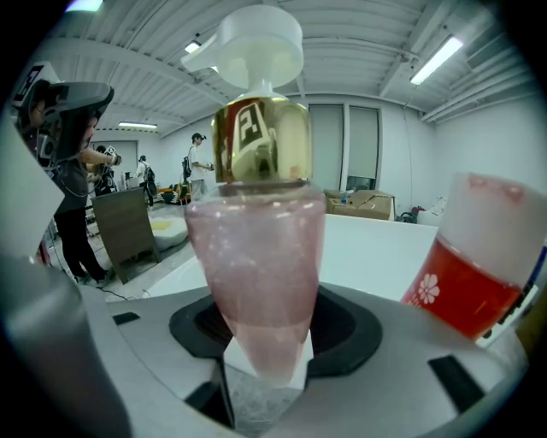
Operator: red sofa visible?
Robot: no
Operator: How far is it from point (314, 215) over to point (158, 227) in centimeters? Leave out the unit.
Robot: 202.0
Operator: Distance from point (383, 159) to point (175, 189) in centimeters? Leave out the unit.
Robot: 641.8
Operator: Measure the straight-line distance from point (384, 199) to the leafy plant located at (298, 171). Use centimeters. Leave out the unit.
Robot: leafy plant not visible
